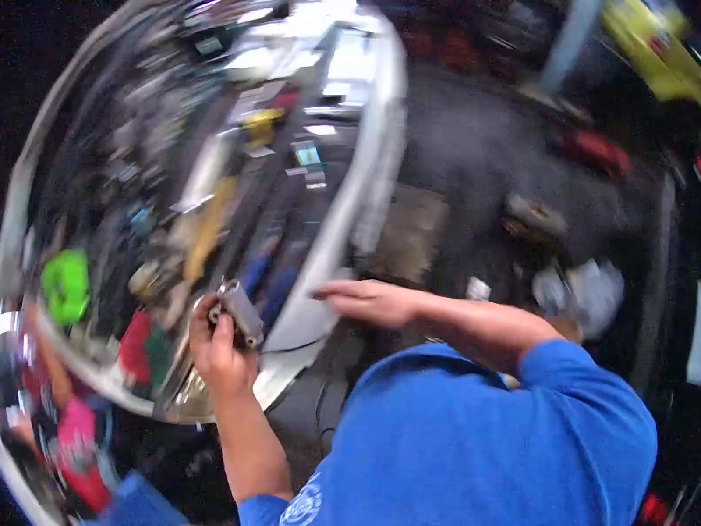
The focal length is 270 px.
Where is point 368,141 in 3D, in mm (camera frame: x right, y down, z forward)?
(43, -303, 623)

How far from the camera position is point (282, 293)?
0.547 meters

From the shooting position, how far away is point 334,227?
593mm

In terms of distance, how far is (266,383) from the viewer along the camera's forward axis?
0.594m

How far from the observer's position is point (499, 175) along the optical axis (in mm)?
1221

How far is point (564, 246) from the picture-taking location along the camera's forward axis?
3.520 feet

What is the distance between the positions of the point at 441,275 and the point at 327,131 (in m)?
0.887

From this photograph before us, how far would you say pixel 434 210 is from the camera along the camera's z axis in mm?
1229

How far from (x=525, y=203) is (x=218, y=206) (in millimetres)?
1380

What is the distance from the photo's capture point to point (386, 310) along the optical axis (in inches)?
12.71

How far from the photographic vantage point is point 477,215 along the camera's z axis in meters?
1.261

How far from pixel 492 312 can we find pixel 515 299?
1106 mm

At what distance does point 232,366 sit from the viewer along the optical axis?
10.61 inches

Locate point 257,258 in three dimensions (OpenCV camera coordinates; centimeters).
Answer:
(-17.8, -1.0, 49.5)

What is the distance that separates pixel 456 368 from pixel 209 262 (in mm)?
451

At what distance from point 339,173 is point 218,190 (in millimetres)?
267

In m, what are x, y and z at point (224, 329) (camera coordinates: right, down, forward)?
(-0.146, 0.075, 0.280)
